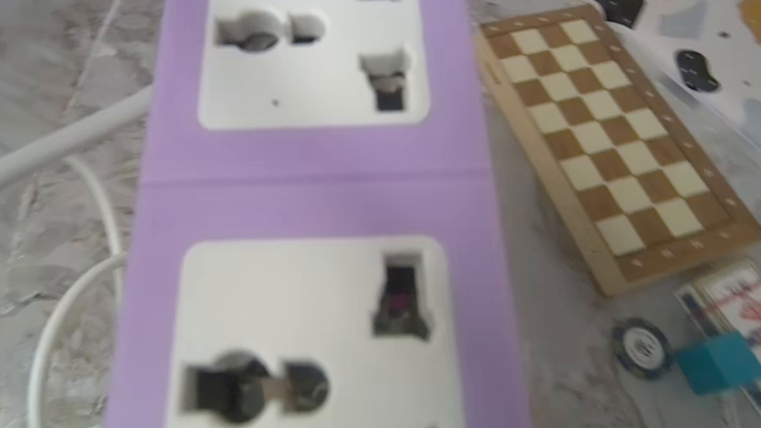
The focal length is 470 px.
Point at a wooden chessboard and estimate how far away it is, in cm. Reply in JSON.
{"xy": [653, 212], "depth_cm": 34.6}
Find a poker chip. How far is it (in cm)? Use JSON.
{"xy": [639, 343], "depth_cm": 33.0}
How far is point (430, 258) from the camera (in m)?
0.064
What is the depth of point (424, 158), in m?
0.069
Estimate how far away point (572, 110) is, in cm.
38.7
